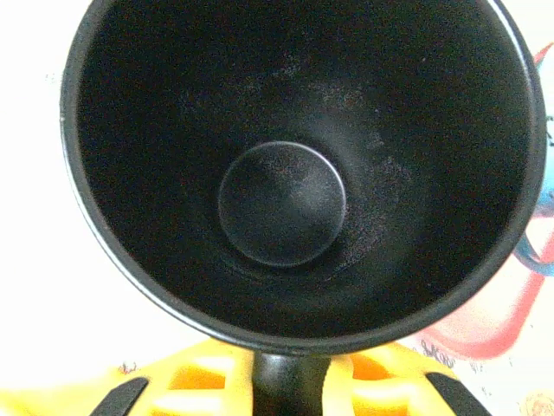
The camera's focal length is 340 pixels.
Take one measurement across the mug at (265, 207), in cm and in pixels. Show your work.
True span ≈ 7.7 cm
Endpoints: (81, 207), (534, 207)
Span in the image = 534 - 81 = 453 px
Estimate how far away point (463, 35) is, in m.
0.07
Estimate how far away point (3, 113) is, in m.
0.26
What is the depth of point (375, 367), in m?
0.07
